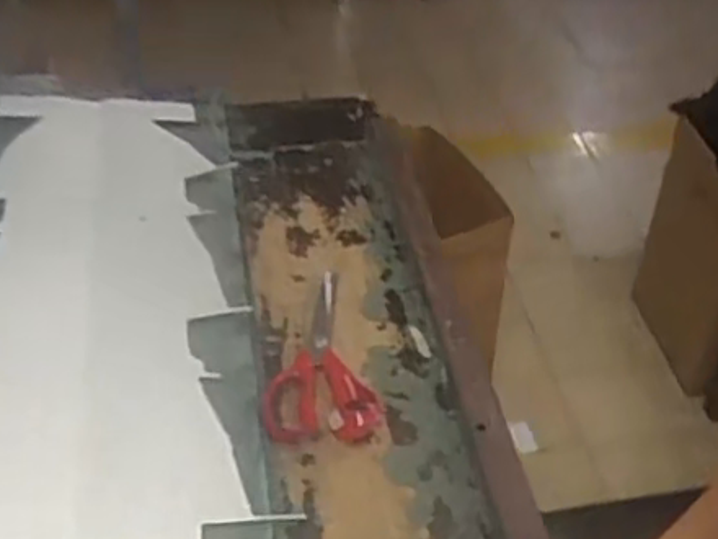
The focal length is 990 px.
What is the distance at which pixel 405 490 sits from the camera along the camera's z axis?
71.9 cm

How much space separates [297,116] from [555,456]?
3.963ft

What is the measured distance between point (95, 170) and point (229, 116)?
0.575ft

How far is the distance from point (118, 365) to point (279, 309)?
14.3cm

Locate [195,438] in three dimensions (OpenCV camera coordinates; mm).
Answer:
(-121, 125, 743)

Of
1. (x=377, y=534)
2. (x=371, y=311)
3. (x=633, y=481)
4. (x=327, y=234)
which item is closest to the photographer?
(x=377, y=534)

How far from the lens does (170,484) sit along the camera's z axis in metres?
0.718

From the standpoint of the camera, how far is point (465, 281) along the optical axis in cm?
183.3

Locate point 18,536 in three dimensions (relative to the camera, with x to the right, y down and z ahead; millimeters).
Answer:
(-225, 177, 676)

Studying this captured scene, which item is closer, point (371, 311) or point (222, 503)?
point (222, 503)

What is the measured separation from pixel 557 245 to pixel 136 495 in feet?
7.384

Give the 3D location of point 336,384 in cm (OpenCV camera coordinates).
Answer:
(-1.7, 9.1, 78.5)

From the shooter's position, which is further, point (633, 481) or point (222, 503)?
point (633, 481)

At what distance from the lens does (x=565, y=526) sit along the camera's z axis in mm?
1880

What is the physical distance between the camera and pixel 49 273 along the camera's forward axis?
34.58 inches

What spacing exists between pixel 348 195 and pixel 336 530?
420 millimetres

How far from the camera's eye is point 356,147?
1.054 m

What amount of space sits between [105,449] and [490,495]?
28.4 centimetres

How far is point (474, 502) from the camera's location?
2.352 ft

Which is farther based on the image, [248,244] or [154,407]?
[248,244]

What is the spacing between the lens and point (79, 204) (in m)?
0.957

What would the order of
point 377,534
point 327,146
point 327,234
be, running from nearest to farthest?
point 377,534
point 327,234
point 327,146

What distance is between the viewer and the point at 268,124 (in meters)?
1.127
